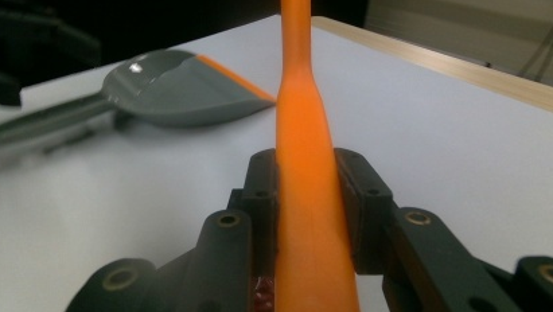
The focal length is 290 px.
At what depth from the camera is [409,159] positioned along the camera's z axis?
0.247 metres

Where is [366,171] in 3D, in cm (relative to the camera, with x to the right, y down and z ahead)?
(2.7, 0.5, 8.8)

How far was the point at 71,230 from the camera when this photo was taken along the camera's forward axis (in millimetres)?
213

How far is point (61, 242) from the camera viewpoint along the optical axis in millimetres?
206

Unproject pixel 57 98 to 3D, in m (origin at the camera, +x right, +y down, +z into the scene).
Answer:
(-0.275, -0.072, 0.365)

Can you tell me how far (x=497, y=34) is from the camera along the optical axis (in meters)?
1.140

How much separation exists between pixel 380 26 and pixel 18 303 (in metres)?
1.679

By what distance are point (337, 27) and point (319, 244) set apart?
0.532 m

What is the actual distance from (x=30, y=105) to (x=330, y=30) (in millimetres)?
461

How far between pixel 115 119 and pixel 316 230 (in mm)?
311

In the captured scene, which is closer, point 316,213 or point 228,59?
point 316,213

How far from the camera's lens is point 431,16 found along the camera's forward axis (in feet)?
4.256

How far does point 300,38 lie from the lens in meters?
0.121

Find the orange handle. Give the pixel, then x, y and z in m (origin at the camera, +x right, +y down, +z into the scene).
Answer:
(303,197), at (0.008, 0.012, 0.087)

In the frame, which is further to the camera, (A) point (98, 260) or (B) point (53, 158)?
(B) point (53, 158)

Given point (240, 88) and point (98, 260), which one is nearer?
point (98, 260)

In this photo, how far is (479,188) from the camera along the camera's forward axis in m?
0.218

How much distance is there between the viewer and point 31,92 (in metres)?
0.384
